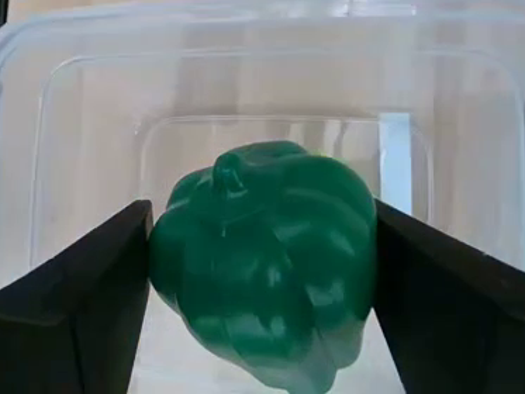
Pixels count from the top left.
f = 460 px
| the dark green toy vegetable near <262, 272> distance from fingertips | 0.03 m |
